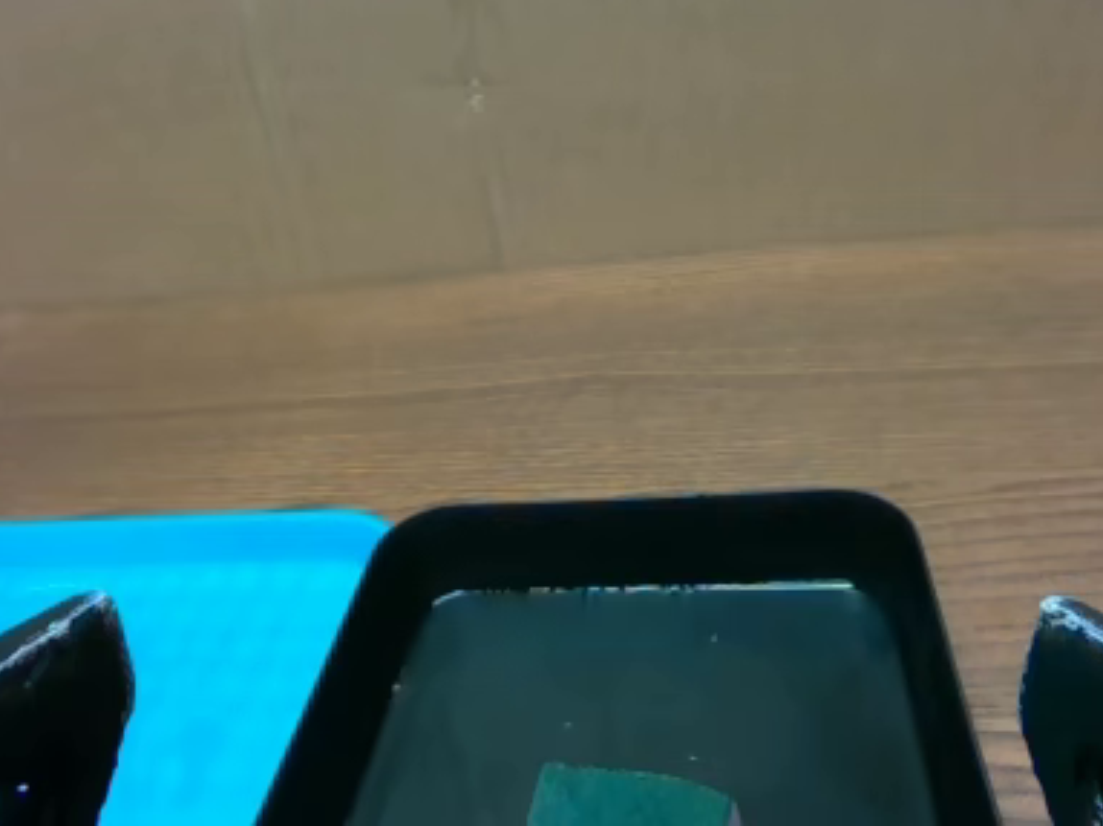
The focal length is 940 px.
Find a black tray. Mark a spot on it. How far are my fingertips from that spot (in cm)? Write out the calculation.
Where the fingertips would meet: pixel (568, 647), depth ≈ 9.5 cm
Black tray: pixel (678, 637), depth ≈ 32.9 cm
Forward = object depth - fingertip depth = 32.9 - 9.5 = 23.4 cm
Right of the fingertips ≈ 3.8 cm
Down from the fingertips ≈ 8.3 cm
Total distance = sqrt(forward^2 + right^2 + down^2) = sqrt(23.4^2 + 3.8^2 + 8.3^2) = 25.1 cm
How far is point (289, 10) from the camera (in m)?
0.605
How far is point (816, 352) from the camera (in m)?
0.497
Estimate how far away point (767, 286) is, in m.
0.578
